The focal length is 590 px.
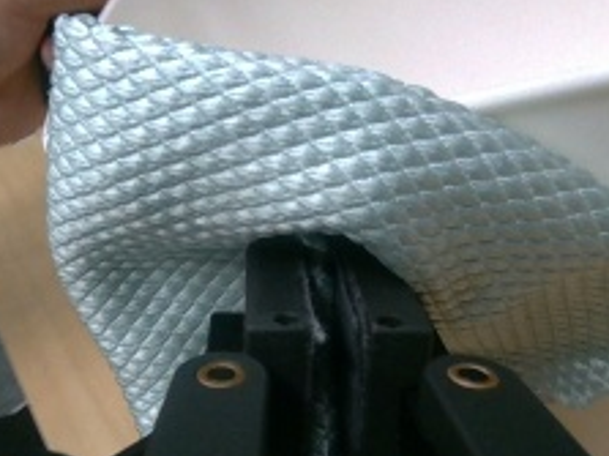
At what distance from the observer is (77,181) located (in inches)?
3.55

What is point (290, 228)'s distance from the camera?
0.309 feet

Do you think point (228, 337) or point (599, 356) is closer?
point (228, 337)

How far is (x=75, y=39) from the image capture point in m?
0.088

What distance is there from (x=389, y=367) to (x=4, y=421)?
29.1cm

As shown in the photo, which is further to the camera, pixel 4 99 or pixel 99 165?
pixel 4 99

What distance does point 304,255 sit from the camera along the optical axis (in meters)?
0.098

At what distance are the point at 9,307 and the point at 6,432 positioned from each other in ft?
0.231

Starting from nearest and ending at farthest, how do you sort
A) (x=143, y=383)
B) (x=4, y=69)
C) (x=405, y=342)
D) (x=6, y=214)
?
(x=405, y=342), (x=143, y=383), (x=4, y=69), (x=6, y=214)

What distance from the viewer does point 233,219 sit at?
0.093 metres

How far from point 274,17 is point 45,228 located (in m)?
0.211

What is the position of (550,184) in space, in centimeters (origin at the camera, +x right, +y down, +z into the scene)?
(3.6, -0.6, 9.2)

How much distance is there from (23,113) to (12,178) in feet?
0.636

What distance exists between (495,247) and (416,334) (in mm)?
27

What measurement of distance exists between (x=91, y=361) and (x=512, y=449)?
252 mm

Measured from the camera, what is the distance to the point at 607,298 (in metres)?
0.107

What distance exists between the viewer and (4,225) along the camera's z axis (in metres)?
0.384

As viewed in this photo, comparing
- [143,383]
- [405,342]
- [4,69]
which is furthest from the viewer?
[4,69]

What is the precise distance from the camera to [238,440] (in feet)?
0.197

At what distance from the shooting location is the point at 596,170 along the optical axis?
0.315 feet

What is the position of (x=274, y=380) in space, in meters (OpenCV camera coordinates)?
(-0.004, 0.020, 0.077)

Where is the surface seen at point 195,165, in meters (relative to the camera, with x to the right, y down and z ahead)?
(-0.016, -0.009, 0.088)

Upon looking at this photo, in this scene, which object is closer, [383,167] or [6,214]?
[383,167]
